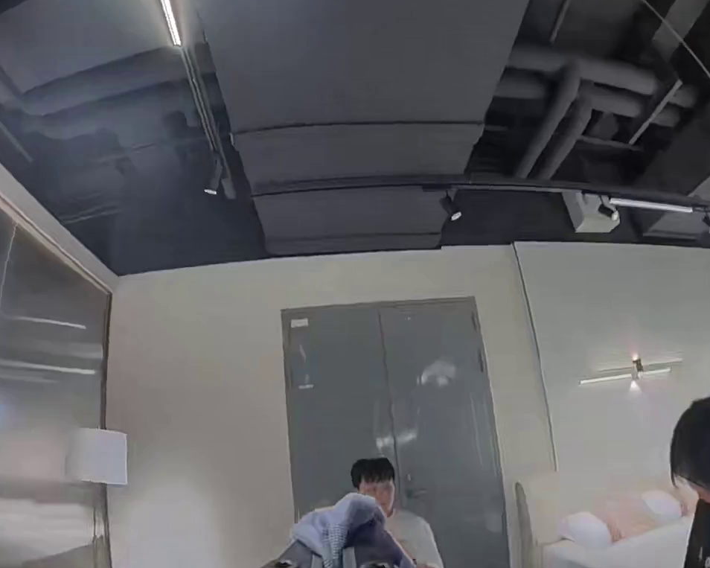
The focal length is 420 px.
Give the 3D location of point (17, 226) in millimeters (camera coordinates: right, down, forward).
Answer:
(-1908, -417, 1920)

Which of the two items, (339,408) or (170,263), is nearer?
(339,408)

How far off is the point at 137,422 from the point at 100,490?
1.861ft

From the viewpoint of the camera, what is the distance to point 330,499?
2.492 meters

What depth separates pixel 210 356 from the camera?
2.869m

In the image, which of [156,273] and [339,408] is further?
[156,273]

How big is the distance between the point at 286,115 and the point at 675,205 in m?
2.853

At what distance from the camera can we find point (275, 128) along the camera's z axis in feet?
6.688

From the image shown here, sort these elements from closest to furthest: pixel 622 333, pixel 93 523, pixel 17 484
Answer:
1. pixel 17 484
2. pixel 93 523
3. pixel 622 333

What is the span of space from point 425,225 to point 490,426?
1509 mm

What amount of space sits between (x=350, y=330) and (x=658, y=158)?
3303 millimetres

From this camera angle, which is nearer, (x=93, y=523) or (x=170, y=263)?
(x=93, y=523)

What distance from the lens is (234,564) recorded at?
7.370 ft

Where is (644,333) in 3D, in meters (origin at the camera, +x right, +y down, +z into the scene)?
(2.474, 0.325, 3.059)

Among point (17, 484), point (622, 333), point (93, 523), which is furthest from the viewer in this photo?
point (622, 333)

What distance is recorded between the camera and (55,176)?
3.178 meters

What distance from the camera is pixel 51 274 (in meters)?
2.252

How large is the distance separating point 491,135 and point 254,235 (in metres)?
2.232

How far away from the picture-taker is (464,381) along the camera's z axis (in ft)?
9.445

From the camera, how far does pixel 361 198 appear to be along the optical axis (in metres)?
2.694

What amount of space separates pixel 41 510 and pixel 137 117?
2.600 m

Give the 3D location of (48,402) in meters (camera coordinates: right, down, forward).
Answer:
(-1.831, 0.627, 2.008)

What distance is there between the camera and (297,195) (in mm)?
2596
